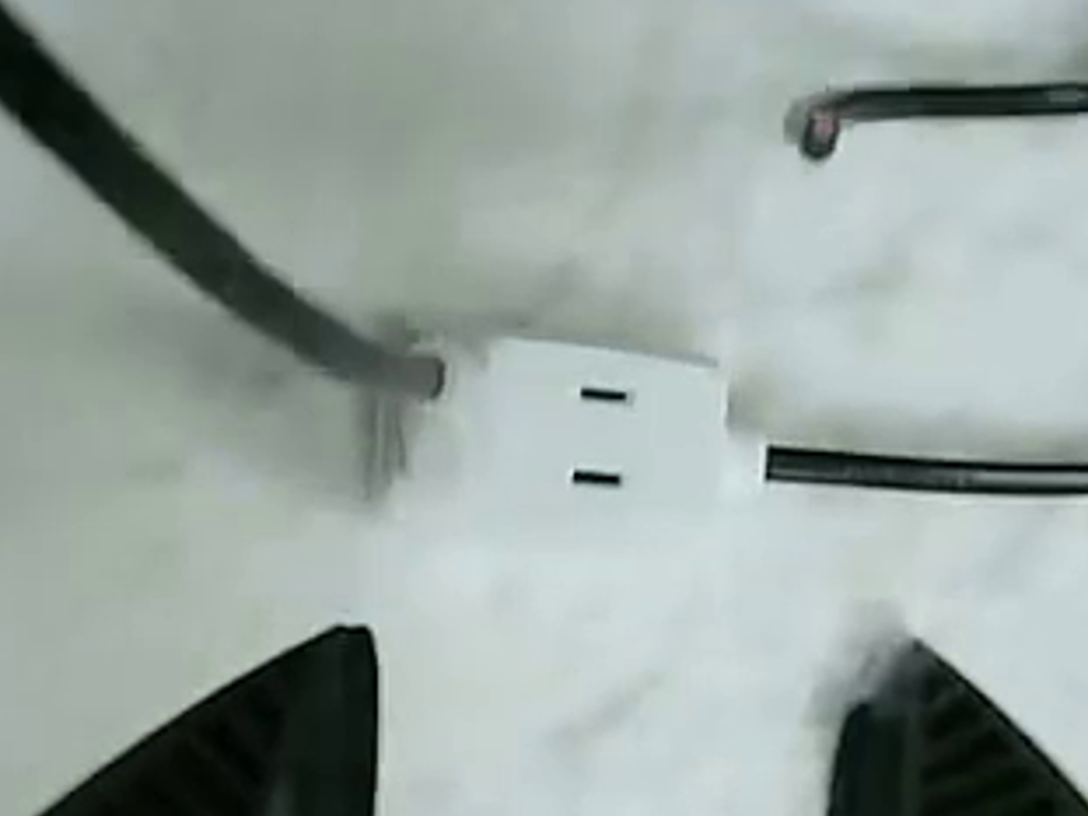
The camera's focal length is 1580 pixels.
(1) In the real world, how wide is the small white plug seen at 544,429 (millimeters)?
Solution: approx. 26 mm
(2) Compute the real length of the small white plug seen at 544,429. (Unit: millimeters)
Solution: approx. 53 mm
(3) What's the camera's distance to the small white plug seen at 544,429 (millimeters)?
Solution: approx. 237 mm
